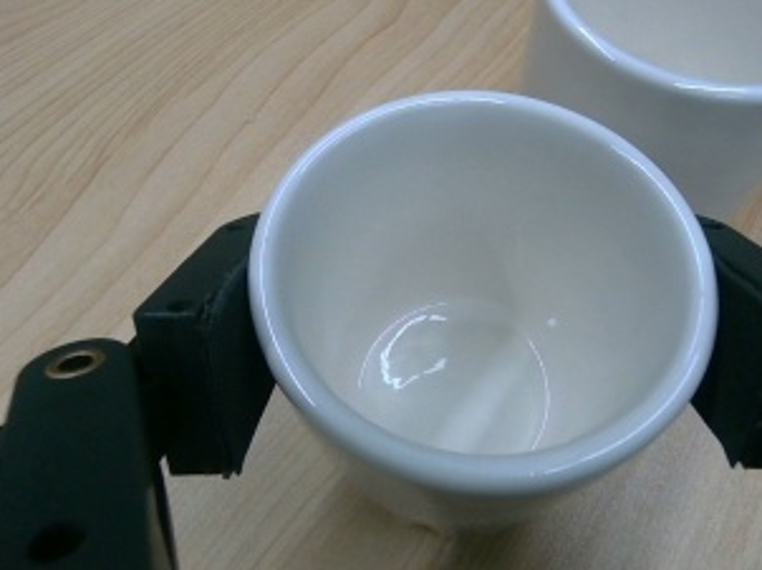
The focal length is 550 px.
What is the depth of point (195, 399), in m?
0.075
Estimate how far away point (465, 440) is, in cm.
11.2
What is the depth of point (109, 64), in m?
0.193
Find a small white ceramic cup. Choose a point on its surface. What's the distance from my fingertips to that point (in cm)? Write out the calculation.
Where the fingertips would meet: pixel (461, 243), depth ≈ 10.8 cm
Small white ceramic cup: pixel (483, 276), depth ≈ 12.3 cm
Ahead = object depth - fingertip depth = 12.3 - 10.8 = 1.5 cm
Right of the fingertips ≈ 0.6 cm
Down from the fingertips ≈ 0.7 cm
Distance = √(ahead² + right² + down²) = √(1.5² + 0.6² + 0.7²) = 1.8 cm
